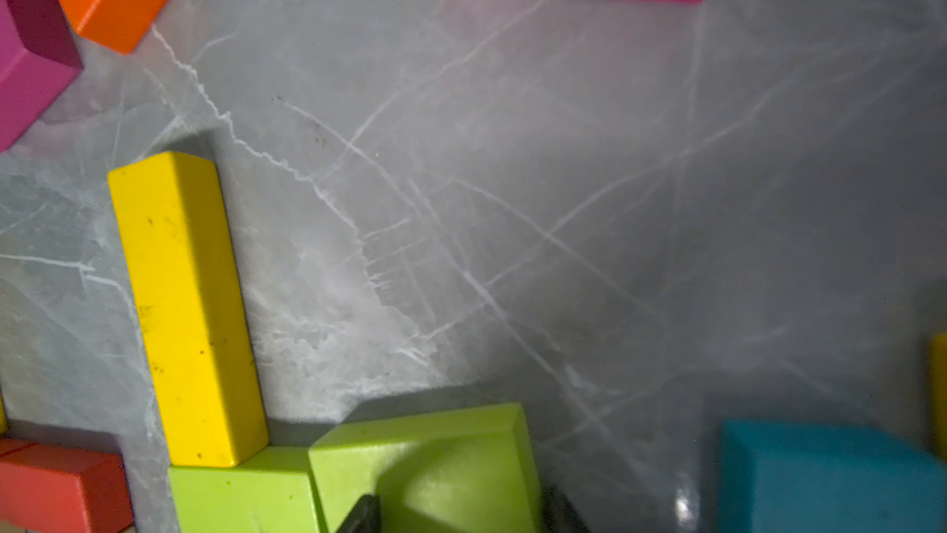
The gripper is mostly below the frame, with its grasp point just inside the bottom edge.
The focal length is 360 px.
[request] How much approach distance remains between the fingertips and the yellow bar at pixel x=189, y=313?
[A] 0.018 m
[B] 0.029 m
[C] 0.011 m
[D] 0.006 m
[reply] B
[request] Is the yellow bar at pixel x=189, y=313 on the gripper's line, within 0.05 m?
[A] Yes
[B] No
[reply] B
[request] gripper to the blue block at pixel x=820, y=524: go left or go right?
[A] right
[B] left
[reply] A
